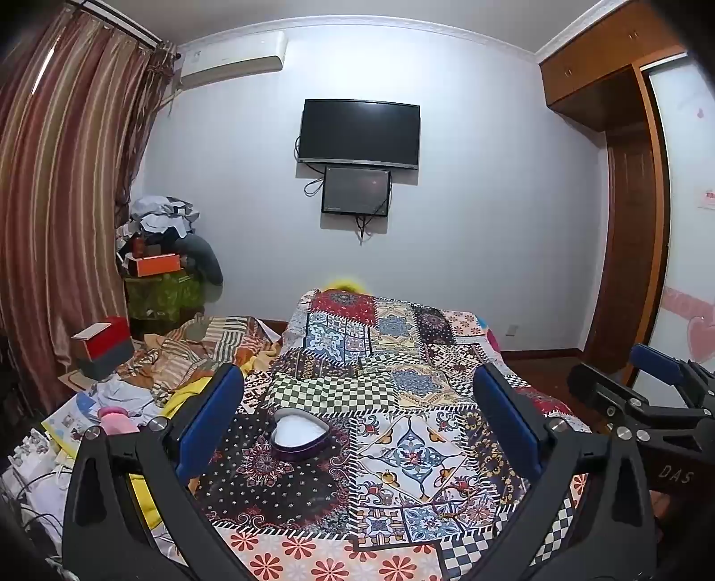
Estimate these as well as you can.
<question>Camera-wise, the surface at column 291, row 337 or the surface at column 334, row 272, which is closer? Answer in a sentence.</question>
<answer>It's the surface at column 291, row 337.</answer>
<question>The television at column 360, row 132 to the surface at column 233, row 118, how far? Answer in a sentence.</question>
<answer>That's roughly 0.91m.</answer>
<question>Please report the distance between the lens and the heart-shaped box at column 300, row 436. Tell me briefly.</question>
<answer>About 0.38m from the camera.</answer>
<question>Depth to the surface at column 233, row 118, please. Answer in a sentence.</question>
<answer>The surface at column 233, row 118 sits about 1.50m away.</answer>
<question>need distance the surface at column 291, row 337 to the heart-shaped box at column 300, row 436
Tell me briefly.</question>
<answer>Around 0.47m.</answer>
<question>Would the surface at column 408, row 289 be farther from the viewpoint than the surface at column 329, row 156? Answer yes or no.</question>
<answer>yes</answer>
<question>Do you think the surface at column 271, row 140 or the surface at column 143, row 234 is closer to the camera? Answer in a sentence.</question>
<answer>It looks like the surface at column 143, row 234 is nearer.</answer>
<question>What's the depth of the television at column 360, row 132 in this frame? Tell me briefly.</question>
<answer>Estimated at 1.47m.</answer>
